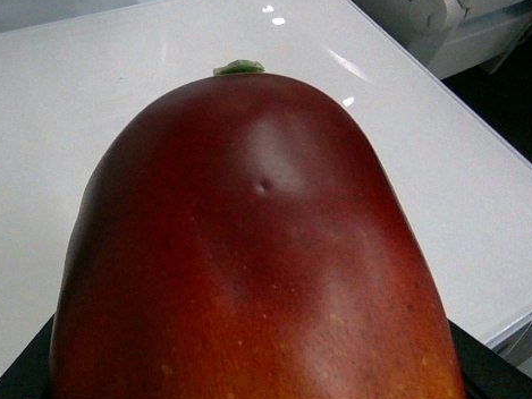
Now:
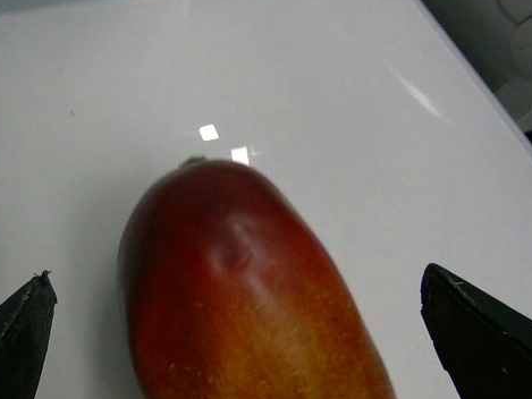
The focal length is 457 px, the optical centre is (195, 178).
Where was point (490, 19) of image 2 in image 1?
[392, 0]
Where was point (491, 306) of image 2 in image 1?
on the gripper
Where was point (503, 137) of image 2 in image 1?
[415, 74]
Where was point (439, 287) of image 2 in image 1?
on the gripper
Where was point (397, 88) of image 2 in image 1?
[339, 50]
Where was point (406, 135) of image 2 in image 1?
[351, 78]
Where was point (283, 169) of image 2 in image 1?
hidden
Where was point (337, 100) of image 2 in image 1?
[300, 60]
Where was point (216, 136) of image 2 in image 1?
hidden
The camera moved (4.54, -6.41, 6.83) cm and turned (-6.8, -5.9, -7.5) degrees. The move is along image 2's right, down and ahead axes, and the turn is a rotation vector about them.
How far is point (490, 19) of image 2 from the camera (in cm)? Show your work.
Match in image 1: (392, 0)
Lens distortion: small
Corrected for the turn = (392, 0) rotated by (6.8, 5.9, 7.5) degrees = (492, -44)
Shift in y = -44 − 19 = -63 px
Pixels from centre = -44 − 178 = -222 px
Depth = (focal length × move down − pixels from centre × move ahead) / shift = (457 × (-6.41) − (-222) × 6.83) / (-63) = (-2929.37 − (-1516.26)) / (-63) = -1413.11 / (-63) = 22.4 cm
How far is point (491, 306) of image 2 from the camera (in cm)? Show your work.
Match in image 1: it moves with the camera, so can't triangulate
Depth by eye ≈ 8.1 cm
